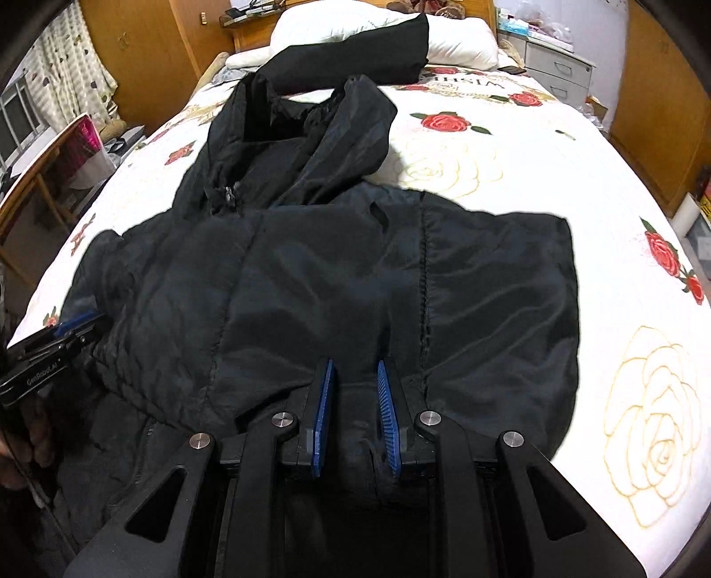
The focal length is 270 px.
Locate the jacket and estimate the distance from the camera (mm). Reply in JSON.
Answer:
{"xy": [333, 275], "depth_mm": 154}

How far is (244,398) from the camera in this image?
12.3 centimetres

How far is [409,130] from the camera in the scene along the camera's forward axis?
367 mm

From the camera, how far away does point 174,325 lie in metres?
0.154

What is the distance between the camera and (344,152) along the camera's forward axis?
21.0 cm

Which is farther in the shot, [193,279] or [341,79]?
[341,79]

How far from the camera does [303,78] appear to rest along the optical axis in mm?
535

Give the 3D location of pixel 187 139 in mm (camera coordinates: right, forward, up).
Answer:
(-459, 555, 438)

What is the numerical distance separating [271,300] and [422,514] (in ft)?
0.435

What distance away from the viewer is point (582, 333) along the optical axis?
0.160m

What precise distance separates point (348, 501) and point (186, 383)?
11.2cm

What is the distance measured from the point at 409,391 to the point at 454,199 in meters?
0.236

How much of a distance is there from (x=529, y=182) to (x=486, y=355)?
0.923 feet

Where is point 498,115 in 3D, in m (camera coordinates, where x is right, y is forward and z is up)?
(0.283, 0.391, 0.359)

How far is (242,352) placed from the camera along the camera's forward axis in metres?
0.138

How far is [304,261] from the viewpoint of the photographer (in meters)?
0.162

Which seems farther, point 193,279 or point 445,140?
point 445,140

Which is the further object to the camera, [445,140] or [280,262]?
[445,140]
